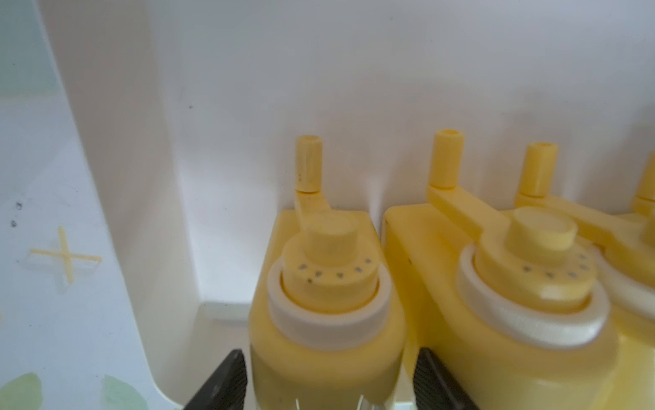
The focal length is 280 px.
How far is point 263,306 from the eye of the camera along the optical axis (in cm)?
8.6

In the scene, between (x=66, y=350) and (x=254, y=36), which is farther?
(x=66, y=350)

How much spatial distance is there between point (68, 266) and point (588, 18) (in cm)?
26.8

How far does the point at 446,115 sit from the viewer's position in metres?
0.129

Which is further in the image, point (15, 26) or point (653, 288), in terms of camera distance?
point (15, 26)

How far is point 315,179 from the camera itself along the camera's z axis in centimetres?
12.6

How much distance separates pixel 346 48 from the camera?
118 millimetres

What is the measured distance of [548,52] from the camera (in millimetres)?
121

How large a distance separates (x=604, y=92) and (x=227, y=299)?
8.33 inches

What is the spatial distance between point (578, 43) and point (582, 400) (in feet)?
0.425

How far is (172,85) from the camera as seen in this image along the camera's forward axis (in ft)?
0.394

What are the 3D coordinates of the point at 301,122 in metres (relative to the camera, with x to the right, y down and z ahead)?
(-0.011, -0.035, 0.128)

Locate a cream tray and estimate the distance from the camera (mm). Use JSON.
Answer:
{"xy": [375, 71], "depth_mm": 121}

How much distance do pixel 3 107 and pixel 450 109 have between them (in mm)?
192

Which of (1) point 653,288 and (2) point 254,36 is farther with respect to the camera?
(2) point 254,36

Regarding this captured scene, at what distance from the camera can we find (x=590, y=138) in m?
0.135

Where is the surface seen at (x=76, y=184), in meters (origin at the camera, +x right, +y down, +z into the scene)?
(-0.117, -0.009, 0.135)

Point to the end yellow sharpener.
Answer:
(326, 311)

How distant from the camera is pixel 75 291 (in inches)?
6.20
